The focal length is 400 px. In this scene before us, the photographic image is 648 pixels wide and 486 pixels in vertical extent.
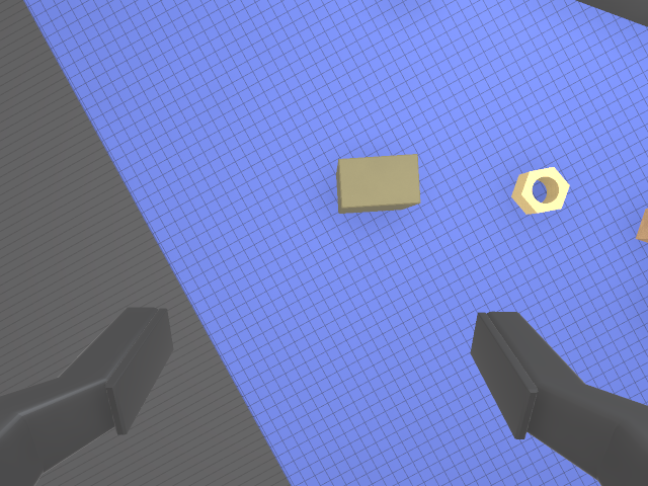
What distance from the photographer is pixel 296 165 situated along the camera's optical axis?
386 mm

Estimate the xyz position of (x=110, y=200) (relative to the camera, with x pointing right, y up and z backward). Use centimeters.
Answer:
(-62.9, 12.4, -118.7)

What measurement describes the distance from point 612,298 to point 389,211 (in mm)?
229

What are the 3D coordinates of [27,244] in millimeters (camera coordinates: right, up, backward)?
(-876, -4, -1190)

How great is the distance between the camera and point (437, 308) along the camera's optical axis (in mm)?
387

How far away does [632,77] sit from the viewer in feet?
1.255

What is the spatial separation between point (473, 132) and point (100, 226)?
1.137 meters

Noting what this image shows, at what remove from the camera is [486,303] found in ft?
1.269

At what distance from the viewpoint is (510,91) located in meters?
0.383

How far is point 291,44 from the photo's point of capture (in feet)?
1.260

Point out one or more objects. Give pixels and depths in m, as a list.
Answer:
- box [378,183]: 0.309 m
- nut [552,187]: 0.374 m

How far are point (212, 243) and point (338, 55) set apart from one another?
8.54 inches

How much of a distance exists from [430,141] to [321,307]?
0.190 m

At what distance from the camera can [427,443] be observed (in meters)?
0.389

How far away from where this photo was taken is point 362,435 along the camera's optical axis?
389 mm
